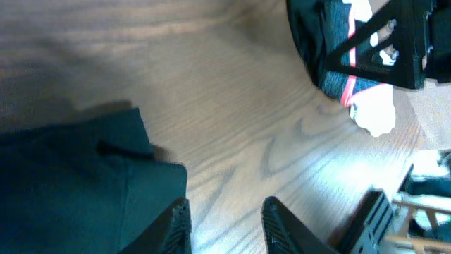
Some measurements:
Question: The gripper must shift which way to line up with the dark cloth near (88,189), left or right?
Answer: Left

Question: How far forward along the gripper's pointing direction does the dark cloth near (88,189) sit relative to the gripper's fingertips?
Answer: 84 millimeters

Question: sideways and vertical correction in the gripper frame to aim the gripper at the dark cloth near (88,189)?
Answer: Left by 122 millimeters; down by 65 millimeters

